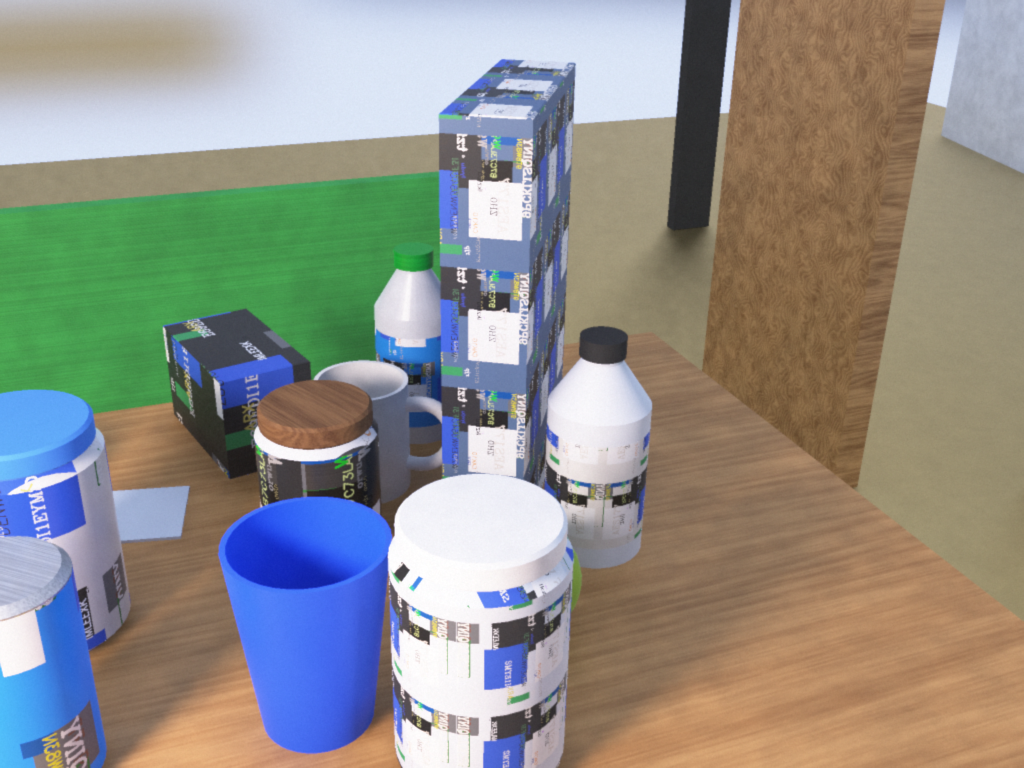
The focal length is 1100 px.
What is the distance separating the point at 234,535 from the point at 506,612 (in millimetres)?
158

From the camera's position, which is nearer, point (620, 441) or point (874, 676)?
point (874, 676)

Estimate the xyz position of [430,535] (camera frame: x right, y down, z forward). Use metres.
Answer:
(-0.037, 0.069, 0.497)

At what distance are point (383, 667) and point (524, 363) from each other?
19.8 cm

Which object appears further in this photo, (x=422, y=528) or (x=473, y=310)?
(x=473, y=310)

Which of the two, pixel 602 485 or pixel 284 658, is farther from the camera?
pixel 602 485

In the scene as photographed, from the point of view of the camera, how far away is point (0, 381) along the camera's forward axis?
44.16 inches

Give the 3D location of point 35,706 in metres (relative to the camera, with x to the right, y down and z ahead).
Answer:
(-0.218, 0.148, 0.504)

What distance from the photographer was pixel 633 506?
0.713m

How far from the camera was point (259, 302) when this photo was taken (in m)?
1.190

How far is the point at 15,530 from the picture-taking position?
581 mm

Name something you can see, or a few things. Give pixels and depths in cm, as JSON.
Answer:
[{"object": "cup", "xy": [313, 628], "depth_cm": 52.4}, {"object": "bottle", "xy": [599, 450], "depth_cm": 68.4}]

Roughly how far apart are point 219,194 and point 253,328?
12.46 inches

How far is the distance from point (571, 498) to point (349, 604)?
216 mm

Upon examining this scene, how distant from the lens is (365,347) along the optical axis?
49.62 inches

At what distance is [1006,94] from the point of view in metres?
4.995

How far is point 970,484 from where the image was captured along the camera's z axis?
2.450m

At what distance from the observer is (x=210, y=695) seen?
608 mm
